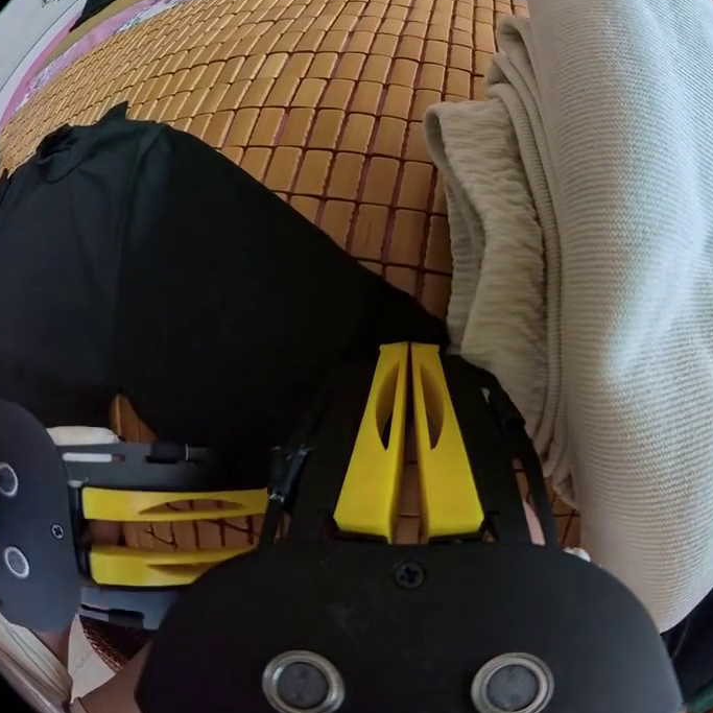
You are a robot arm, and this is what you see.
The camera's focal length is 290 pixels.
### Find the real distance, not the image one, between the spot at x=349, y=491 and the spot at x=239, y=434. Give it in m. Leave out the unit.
0.145

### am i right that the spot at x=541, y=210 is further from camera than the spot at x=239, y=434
nope

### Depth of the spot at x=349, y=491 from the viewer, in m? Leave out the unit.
0.068

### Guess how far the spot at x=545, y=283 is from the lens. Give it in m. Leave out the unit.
0.108

